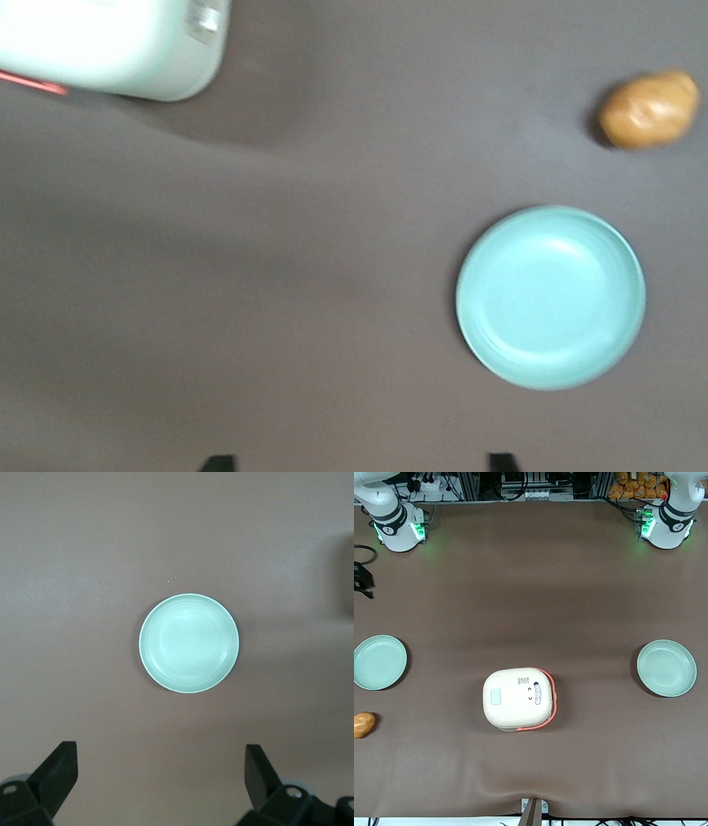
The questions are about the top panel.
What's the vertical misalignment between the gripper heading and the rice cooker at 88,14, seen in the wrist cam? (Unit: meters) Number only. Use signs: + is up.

0.207

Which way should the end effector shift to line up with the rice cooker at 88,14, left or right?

left

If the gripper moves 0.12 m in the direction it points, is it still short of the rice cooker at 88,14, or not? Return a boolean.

true

